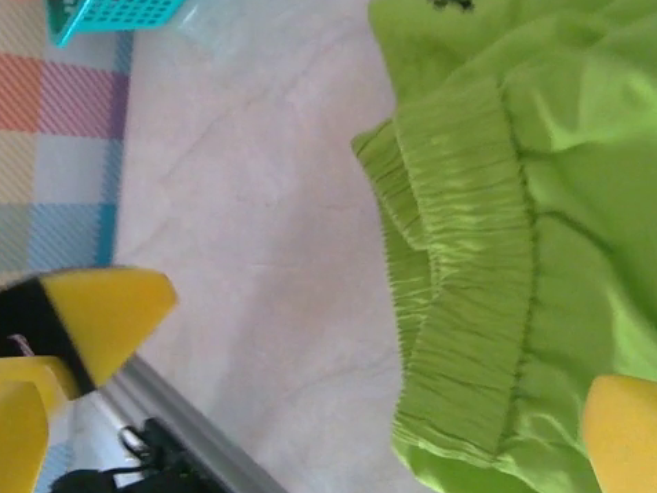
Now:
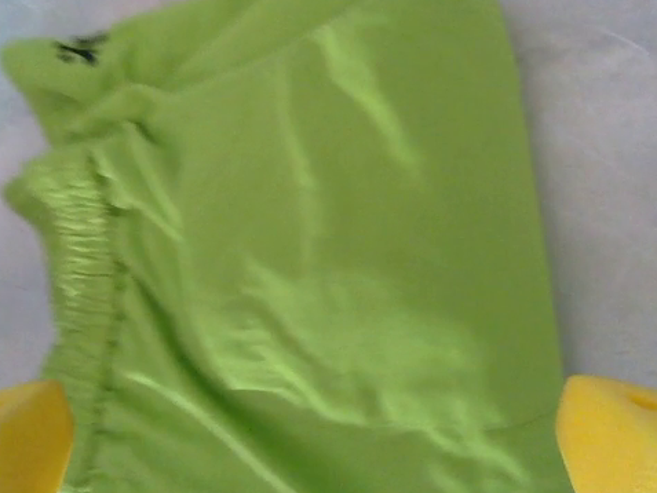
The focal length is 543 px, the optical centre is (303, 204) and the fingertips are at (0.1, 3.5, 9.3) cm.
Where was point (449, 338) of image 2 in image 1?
out of view
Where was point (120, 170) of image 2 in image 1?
[546, 99]
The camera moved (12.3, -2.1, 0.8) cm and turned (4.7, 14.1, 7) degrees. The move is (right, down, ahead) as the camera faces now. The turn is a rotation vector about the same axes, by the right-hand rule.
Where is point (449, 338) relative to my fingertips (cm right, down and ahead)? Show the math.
Same point in image 1: out of view, so can't triangulate
Depth by eye ≈ 16.4 cm
Right of the camera = (x − centre x) × depth ÷ focal length = (449 − 303) × 16.4 ÷ 543 = 4.4 cm
Down from the camera = (y − centre y) × depth ÷ focal length = (338 − 204) × 16.4 ÷ 543 = 4.0 cm
Offset = (right, down, depth) − fingertips = (4.4, 4.0, 16.4) − (0.1, 3.5, 9.3) = (4.3, 0.5, 7.1) cm
Would closing now pinch that exact spot? no
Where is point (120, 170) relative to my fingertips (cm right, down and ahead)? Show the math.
Same point in image 1: (546, 99)
Lens distortion: small
With the camera's turn undone = (546, 99) rotated by (-4.7, -14.1, -7) degrees = (387, 132)
Disparity in x = 387 − 120 = 267 px
Pixels from centre = 387 − 303 = 84 px
Depth = (focal length × move right − pixels from centre × move ahead) ÷ disparity = (543 × 12.3 − 84 × 0.8) ÷ 267 = (6678.9 − 67.2) ÷ 267 = 6611.7 ÷ 267 = 24.8 cm
Right of the camera = (x − centre x) × depth ÷ focal length = (120 − 303) × 24.8 ÷ 543 = -8.4 cm
Down from the camera = (y − centre y) × depth ÷ focal length = (170 − 204) × 24.8 ÷ 543 = -1.6 cm
Offset = (right, down, depth) − fingertips = (-8.4, -1.6, 24.8) − (0.1, 3.5, 9.3) = (-8.5, -5.1, 15.5) cm
Would closing now pinch that exact spot? no
